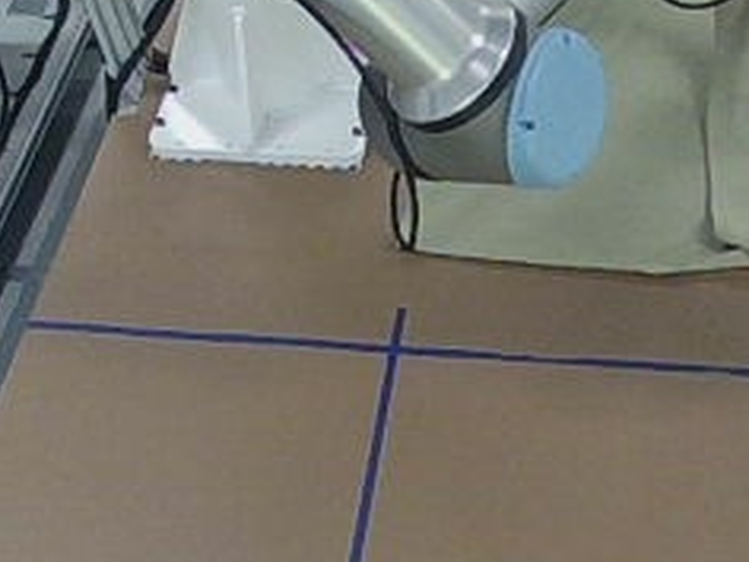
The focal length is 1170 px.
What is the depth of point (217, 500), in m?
1.15
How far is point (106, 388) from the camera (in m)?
1.22
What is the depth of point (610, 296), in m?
1.30
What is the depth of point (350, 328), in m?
1.27
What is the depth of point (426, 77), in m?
0.84
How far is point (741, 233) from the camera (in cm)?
132.2
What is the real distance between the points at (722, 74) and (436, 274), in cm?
45.5
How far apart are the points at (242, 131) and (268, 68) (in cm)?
8.2
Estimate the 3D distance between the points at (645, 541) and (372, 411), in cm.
31.3
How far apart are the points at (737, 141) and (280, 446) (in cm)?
66.6
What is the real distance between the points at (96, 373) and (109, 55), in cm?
43.0
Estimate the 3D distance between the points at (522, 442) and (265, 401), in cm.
27.2
